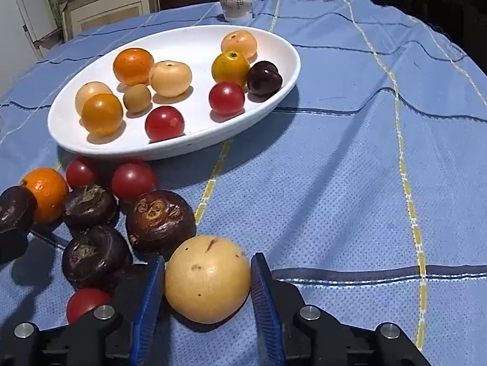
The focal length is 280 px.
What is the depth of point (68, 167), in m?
0.194
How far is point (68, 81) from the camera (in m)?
0.388
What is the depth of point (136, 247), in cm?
15.1
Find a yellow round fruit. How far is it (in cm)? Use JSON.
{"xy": [207, 279], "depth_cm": 11.2}
